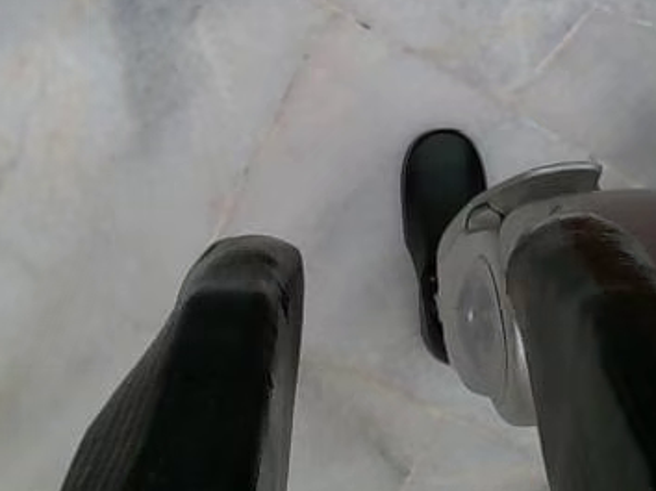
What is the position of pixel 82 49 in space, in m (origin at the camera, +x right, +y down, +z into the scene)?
(-0.203, -0.163, 0.622)

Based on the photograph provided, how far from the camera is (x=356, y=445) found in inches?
26.18

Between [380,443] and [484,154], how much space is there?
26.7 centimetres

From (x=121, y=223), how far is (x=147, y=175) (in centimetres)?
4.8

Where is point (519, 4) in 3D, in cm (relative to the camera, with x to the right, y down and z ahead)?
(15.4, -19.4, 59.0)

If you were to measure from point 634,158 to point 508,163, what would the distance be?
0.340 feet

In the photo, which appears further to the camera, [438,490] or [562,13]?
[438,490]

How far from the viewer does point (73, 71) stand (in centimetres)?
62.6

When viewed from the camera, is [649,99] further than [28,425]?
No

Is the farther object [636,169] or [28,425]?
[28,425]

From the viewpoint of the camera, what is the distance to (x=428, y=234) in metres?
0.599

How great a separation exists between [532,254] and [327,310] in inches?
21.69

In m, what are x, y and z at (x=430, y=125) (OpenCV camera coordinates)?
(0.085, -0.099, 0.611)

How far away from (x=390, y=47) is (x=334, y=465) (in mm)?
365

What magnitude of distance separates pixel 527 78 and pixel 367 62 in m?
0.130

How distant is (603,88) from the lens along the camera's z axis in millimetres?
596

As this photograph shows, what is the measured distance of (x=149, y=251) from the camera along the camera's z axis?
2.127 feet

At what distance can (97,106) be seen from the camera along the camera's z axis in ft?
2.067

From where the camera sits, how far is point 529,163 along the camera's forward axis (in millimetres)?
611

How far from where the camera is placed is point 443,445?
2.157 ft

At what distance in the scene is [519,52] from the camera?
1.956 ft
